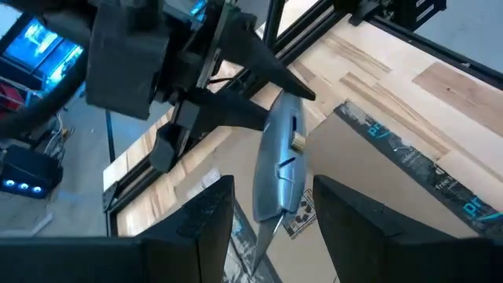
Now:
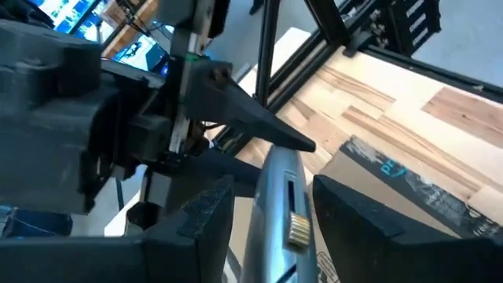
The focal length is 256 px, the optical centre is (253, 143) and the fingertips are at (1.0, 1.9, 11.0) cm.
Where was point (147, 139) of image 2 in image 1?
[187, 71]
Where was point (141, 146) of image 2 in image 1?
[182, 76]
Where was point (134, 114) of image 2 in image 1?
[179, 50]
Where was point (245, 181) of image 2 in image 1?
[256, 118]
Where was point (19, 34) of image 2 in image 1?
out of view
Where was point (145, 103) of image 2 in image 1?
[186, 42]
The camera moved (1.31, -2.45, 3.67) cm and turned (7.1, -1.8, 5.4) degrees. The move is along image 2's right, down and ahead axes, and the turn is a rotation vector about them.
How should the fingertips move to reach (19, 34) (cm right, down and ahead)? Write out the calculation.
Match in image 1: out of view, so can't triangulate
Depth: about 9.6 cm
Right of the camera = (x - centre x) * depth / focal length = (19 - 253) * 9.6 / 256 = -8.8 cm
Down from the camera = (y - centre y) * depth / focal length = (34 - 143) * 9.6 / 256 = -4.1 cm
From the fingertips = (right, down, depth) - fingertips = (-8.8, -4.1, 9.6) - (1.0, 1.9, 11.0) = (-9.8, -6.0, -1.4) cm
Between the fingers? no
